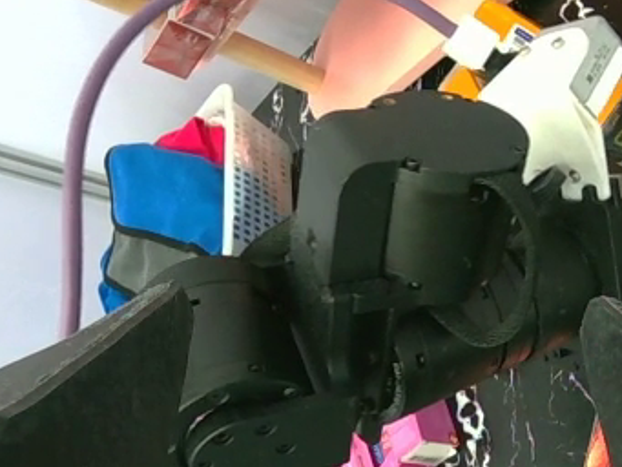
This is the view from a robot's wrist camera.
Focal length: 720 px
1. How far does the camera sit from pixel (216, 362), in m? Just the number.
0.228
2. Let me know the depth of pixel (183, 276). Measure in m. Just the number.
0.264
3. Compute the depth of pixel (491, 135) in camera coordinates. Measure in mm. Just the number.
219
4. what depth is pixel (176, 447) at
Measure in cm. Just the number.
22.5
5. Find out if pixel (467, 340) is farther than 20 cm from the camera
yep
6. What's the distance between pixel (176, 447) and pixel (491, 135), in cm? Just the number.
13.7
